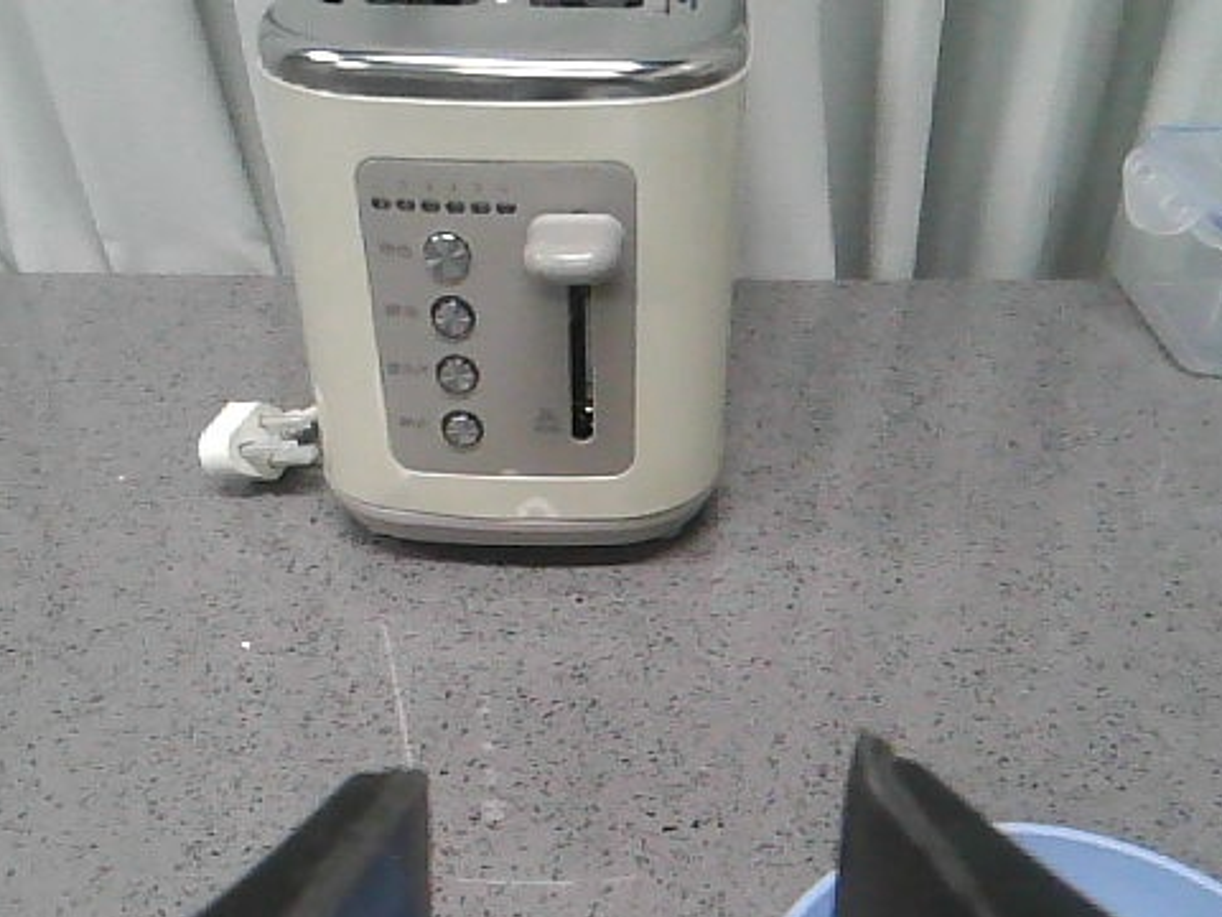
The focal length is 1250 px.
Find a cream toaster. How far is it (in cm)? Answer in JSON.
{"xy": [507, 171], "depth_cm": 36.6}
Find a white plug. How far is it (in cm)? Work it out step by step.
Location: (253, 439)
Opposite edges: (259, 401), (259, 480)
Size in the image = 480 - 401 = 79 px
Physical size ≈ 3.1 cm
Distance from the camera = focal length × physical size / size in the image = 1250 × 3.1 / 79 = 49.1 cm
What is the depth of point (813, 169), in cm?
63.6
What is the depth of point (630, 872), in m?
0.36
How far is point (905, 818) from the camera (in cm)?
10.2
